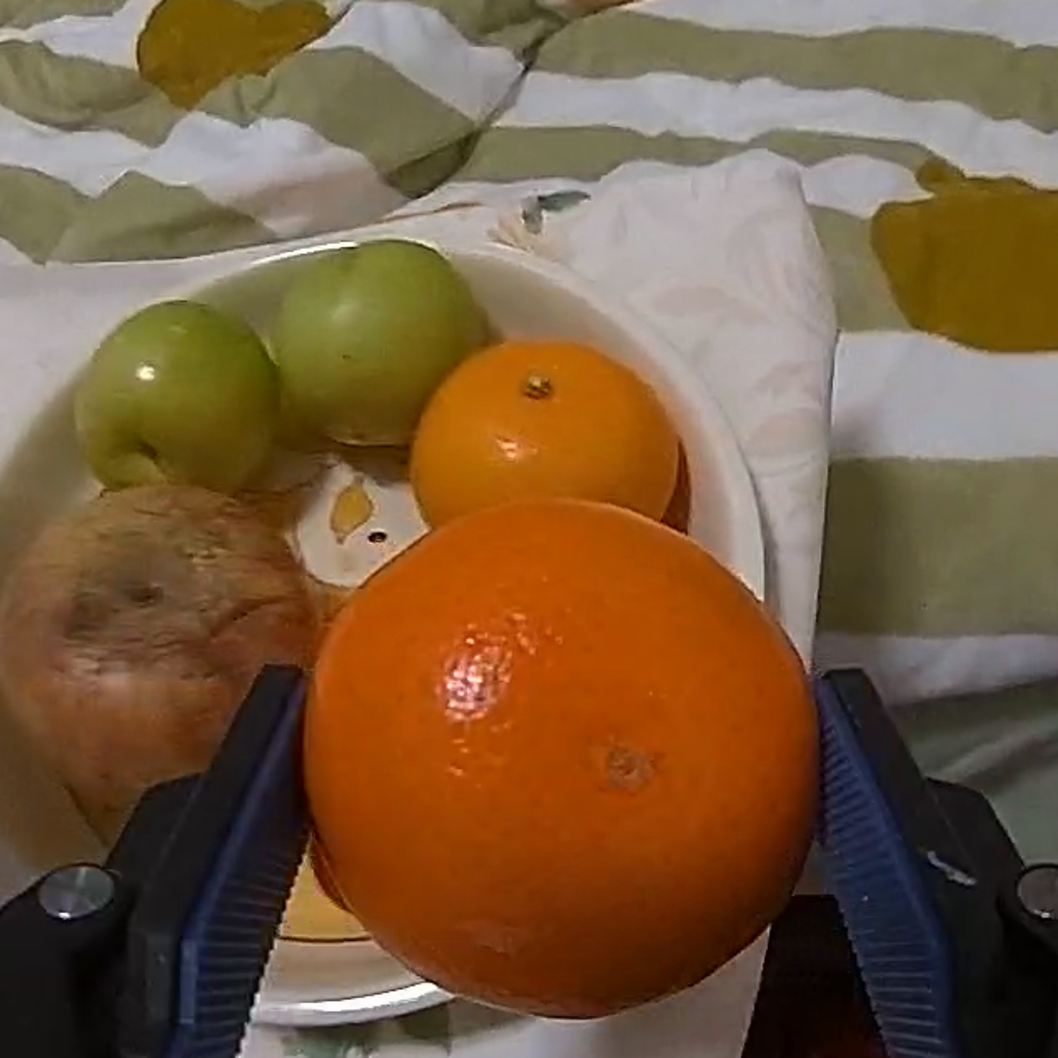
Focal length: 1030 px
> Of the left or right border of the picture, which does the blemished apple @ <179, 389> sit away from?
right
> If you moved straight from the lens to each object at the same pace, which trip, to the large orange @ <558, 728> or the blemished apple, would be quicker?
the large orange
> If the picture were mirrored vertically, on which side of the large orange @ <558, 728> would the blemished apple show up, left or right?
left
> If the left and right halves of the photo were swapped, would the part of the plate @ <354, 518> end up in the left half?
no
> Which of the large orange @ <558, 728> or the blemished apple could a straight wire from the camera reach only using the longer length?
the blemished apple
> Because of the plate @ <354, 518>, which side of the frame is the risky lane, left or right?
left
